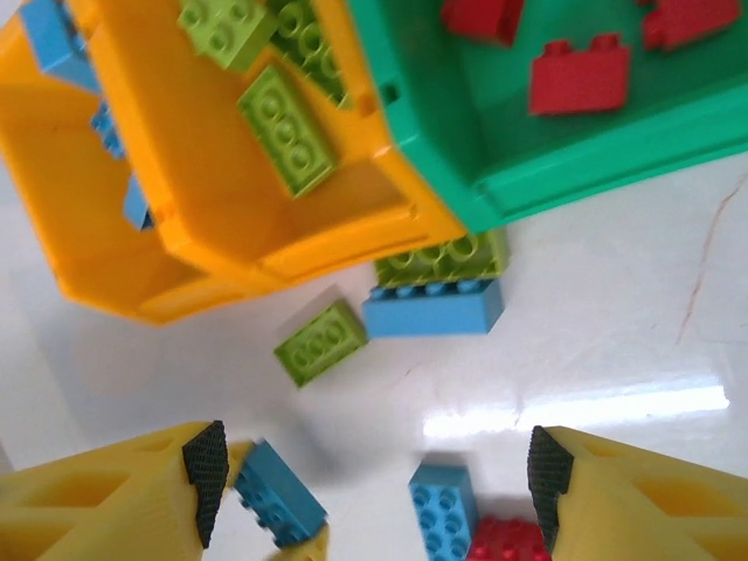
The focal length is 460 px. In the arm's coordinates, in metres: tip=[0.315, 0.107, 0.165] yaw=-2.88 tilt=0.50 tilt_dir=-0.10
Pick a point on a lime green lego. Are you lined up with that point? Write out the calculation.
Lime green lego: at (299, 151)
Going straight down, the gripper lands at: (521, 269)
Error right in the picture ≈ -0.119 m
Error up in the picture ≈ 0.054 m
Picture right, in the arm's axes = (cos(yaw), sin(yaw)) = (cos(-2.88), sin(-2.88)) = (-0.966, -0.259)
Picture up, in the arm's axes = (-sin(yaw), cos(yaw)) = (0.259, -0.966)
Move = error right × picture right + error up × picture up = -0.119 × (-0.966, -0.259) + 0.054 × (0.259, -0.966) = (0.129, -0.021) m
Target = tip + move = (0.315, 0.107) + (0.129, -0.021) = (0.444, 0.086) m
Length of the move = √(0.129² + (-0.021)²) = 0.131 m
Lined up (within 0.02 m)? 0.131 ≥ 0.02, so no
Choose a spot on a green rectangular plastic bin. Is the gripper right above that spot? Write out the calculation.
Green rectangular plastic bin: at (494, 168)
Going straight down, the gripper lands at: (521, 269)
Error right in the picture ≈ -0.006 m
Error up in the picture ≈ 0.049 m
Picture right, in the arm's axes = (cos(yaw), sin(yaw)) = (cos(-2.88), sin(-2.88)) = (-0.966, -0.259)
Picture up, in the arm's axes = (-sin(yaw), cos(yaw)) = (0.259, -0.966)
Move = error right × picture right + error up × picture up = -0.006 × (-0.966, -0.259) + 0.049 × (0.259, -0.966) = (0.018, -0.046) m
Target = tip + move = (0.315, 0.107) + (0.018, -0.046) = (0.333, 0.061) m
Length of the move = √(0.018² + (-0.046)²) = 0.049 m
Lined up (within 0.02 m)? 0.049 ≥ 0.02, so no
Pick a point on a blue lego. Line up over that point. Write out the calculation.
Blue lego: at (284, 505)
Going straight down, the gripper lands at: (521, 269)
Error right in the picture ≈ -0.110 m
Error up in the picture ≈ -0.145 m
Picture right, in the arm's axes = (cos(yaw), sin(yaw)) = (cos(-2.88), sin(-2.88)) = (-0.966, -0.259)
Picture up, in the arm's axes = (-sin(yaw), cos(yaw)) = (0.259, -0.966)
Move = error right × picture right + error up × picture up = -0.110 × (-0.966, -0.259) + (-0.145) × (0.259, -0.966) = (0.069, 0.169) m
Target = tip + move = (0.315, 0.107) + (0.069, 0.169) = (0.384, 0.276) m
Length of the move = √(0.069² + 0.169²) = 0.183 m
Lined up before the move (within 0.02 m)? 0.183 ≥ 0.02, so no
